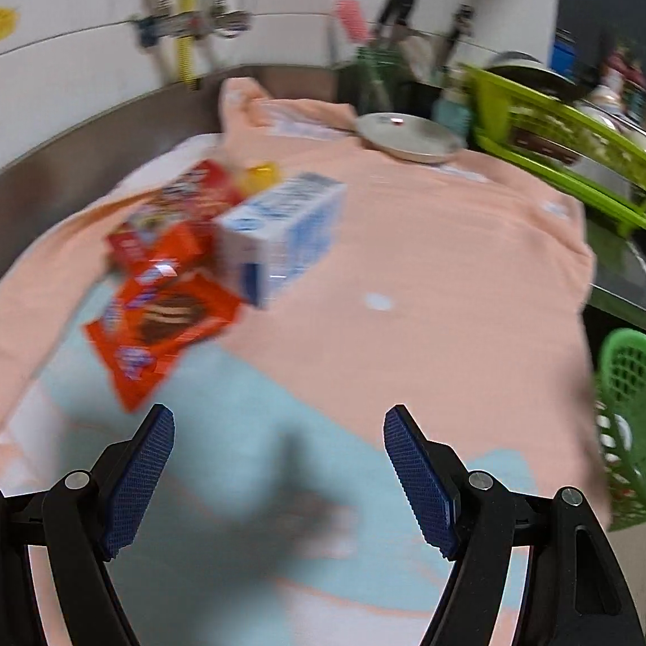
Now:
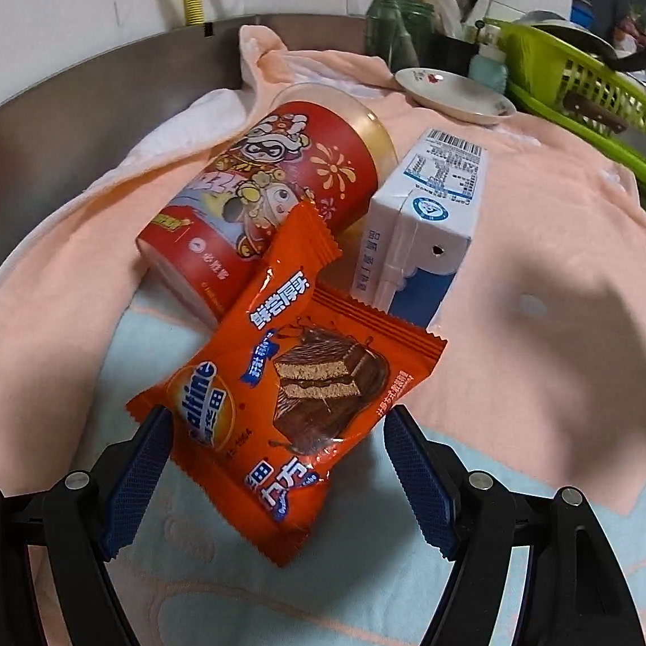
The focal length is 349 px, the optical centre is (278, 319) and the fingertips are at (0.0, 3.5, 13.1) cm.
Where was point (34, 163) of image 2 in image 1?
[55, 187]
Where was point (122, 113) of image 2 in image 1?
[118, 154]
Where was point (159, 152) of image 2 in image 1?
[137, 185]
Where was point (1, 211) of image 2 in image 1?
[32, 216]
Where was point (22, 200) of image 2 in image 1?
[47, 209]
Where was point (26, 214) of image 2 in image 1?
[47, 219]
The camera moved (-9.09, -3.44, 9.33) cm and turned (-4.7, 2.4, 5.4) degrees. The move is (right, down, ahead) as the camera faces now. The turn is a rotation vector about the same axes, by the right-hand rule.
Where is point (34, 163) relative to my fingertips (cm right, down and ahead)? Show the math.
In image 1: (55, 187)
Lens distortion: too large to triangulate
Depth by eye: about 15.3 cm
Right of the camera: about -14.5 cm
Down from the camera: about -9.2 cm
From the fingertips = (right, down, depth) - fingertips = (-14.5, -9.2, 15.3) - (0.0, 3.5, 13.1) = (-14.5, -12.7, 2.2) cm
Between the fingers? no
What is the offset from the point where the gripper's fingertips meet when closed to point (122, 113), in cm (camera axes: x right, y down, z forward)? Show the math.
In image 1: (118, 154)
Lens distortion: too large to triangulate
Depth by eye: about 21.5 cm
Right of the camera: about -12.1 cm
Down from the camera: about -16.0 cm
From the fingertips = (right, down, depth) - fingertips = (-12.1, -16.0, 21.5) - (0.0, 3.5, 13.1) = (-12.1, -19.5, 8.4) cm
Between the fingers? no
